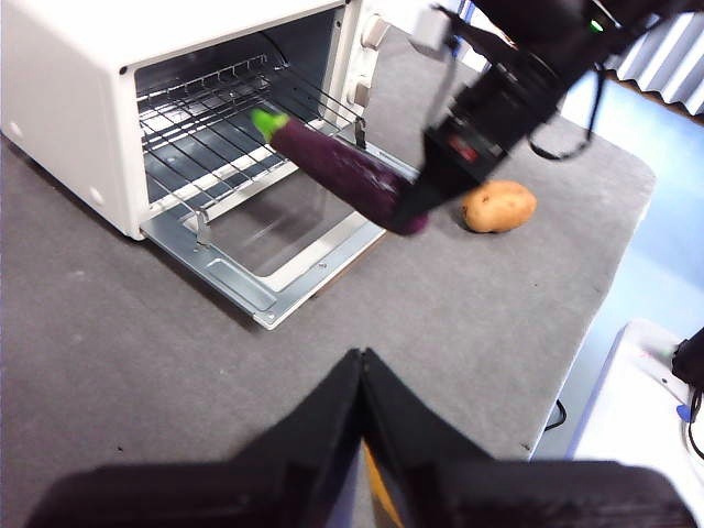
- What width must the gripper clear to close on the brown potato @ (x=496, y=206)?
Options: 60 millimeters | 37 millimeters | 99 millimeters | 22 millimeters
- 60 millimeters
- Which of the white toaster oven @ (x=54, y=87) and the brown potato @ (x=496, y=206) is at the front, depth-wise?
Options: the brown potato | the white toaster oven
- the white toaster oven
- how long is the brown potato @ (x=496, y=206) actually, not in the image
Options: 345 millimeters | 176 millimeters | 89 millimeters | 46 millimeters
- 89 millimeters
